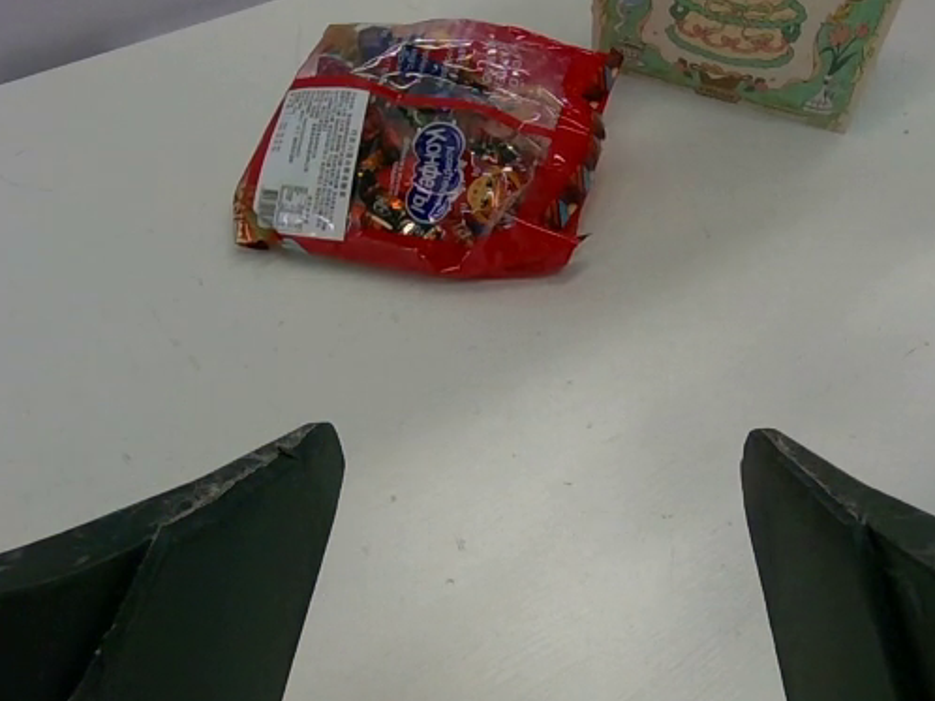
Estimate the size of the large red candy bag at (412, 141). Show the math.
Physical size: about 21.0 cm
Endpoints: (272, 121), (594, 168)
Size in the image = sqrt((594 - 272)^2 + (168 - 121)^2) = 325 px
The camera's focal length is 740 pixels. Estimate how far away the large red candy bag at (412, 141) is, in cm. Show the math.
Distance from the camera = focal length * physical size / size in the image = 740 * 21.0 / 325 = 47.8 cm
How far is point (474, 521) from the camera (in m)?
0.39
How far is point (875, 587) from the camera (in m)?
0.09
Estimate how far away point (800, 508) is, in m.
0.11
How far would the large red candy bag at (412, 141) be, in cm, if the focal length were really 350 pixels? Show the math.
Distance from the camera = focal length * physical size / size in the image = 350 * 21.0 / 325 = 22.6 cm
